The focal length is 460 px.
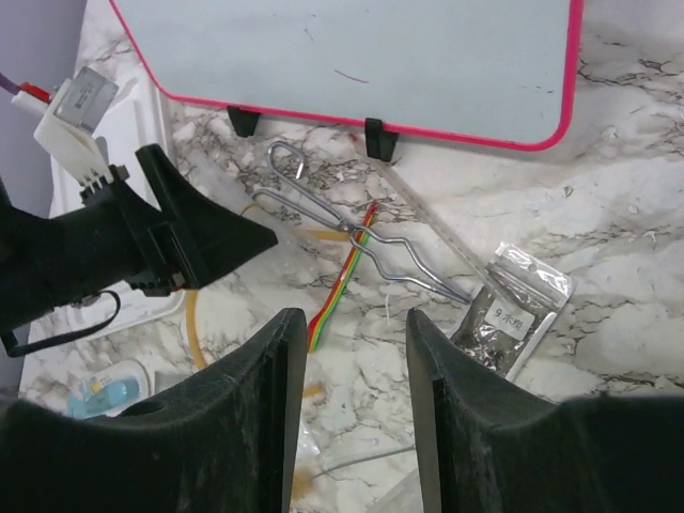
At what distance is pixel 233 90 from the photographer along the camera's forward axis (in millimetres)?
424

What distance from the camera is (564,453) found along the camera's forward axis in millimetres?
34

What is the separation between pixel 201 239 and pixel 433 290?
0.172m

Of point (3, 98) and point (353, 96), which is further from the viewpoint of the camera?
point (3, 98)

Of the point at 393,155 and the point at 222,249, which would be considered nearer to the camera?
the point at 222,249

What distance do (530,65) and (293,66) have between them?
0.184 meters

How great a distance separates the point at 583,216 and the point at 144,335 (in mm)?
466

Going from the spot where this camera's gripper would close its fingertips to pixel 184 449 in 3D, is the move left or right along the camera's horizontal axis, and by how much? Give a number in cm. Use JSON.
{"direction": "left", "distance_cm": 2.3}

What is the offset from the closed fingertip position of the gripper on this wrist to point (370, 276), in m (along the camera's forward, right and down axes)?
(0.234, 0.020, -0.003)

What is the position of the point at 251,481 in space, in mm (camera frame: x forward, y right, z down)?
(83, -16, 40)

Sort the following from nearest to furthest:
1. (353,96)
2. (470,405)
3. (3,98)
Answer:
(470,405)
(353,96)
(3,98)

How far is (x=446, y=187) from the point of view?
1.152ft

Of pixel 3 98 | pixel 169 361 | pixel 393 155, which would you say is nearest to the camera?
pixel 393 155

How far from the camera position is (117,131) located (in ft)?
1.821

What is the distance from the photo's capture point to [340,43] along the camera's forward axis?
0.320 meters

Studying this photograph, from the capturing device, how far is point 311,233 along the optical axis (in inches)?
16.44

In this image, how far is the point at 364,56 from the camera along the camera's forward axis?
1.032ft

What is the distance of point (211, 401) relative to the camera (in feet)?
0.252

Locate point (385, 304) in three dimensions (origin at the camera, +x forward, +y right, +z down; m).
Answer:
(0.375, 0.035, 0.038)

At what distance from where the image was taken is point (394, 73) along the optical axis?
12.17 inches

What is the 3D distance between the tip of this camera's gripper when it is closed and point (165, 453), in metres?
0.101

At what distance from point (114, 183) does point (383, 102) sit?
0.623 ft

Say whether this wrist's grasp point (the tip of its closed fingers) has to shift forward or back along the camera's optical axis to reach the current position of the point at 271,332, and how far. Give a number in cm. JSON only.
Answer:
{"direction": "back", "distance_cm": 2.9}

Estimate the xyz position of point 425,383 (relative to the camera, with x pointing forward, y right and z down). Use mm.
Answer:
(91, 17, 25)

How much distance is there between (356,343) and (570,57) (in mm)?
257

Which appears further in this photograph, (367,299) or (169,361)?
(169,361)

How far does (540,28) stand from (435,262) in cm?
17.4
